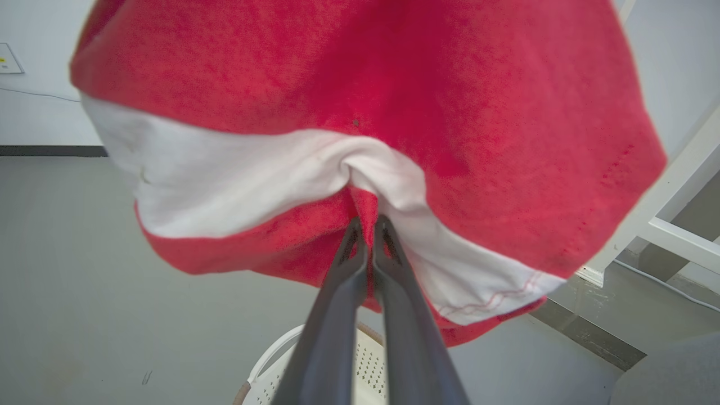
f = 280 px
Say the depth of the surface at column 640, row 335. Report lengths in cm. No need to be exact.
Roughly 53 cm from the viewpoint.
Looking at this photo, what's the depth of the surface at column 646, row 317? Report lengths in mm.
It's roughly 568 mm from the lens.
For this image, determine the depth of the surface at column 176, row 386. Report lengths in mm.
Roughly 455 mm from the viewpoint.
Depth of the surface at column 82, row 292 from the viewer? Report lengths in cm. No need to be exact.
55 cm or so.
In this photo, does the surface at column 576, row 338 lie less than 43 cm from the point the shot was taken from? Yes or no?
no
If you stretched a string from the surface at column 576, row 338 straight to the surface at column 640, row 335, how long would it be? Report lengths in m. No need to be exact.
roughly 0.12 m
